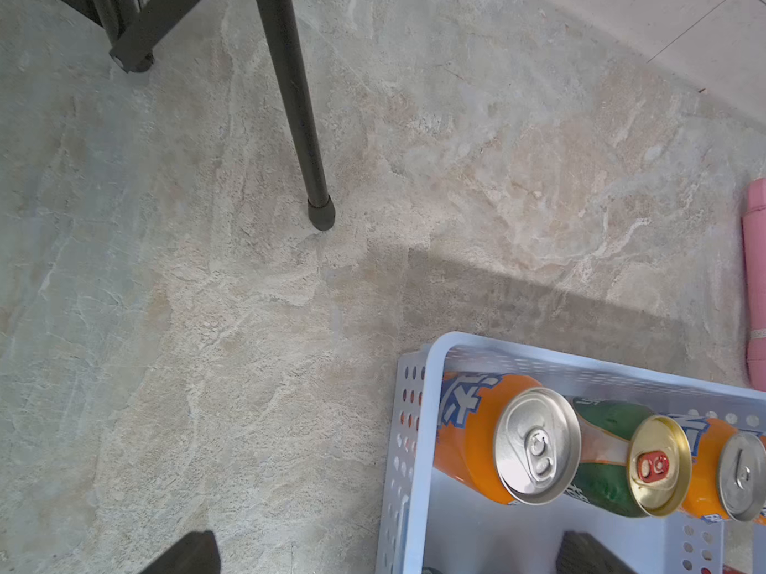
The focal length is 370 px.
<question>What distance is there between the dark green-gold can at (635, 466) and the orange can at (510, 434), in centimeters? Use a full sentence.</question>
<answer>The real-world distance between the dark green-gold can at (635, 466) and the orange can at (510, 434) is approximately 8.7 cm.</answer>
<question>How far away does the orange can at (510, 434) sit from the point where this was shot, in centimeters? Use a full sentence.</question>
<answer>In camera coordinates, the orange can at (510, 434) has a depth of 18.0 cm.</answer>
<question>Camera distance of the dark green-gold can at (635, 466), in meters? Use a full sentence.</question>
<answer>The z-distance from the camera to the dark green-gold can at (635, 466) is 0.207 m.</answer>
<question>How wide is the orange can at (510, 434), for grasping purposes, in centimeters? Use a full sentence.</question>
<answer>The span of the orange can at (510, 434) from edge to edge is 7.3 cm.</answer>
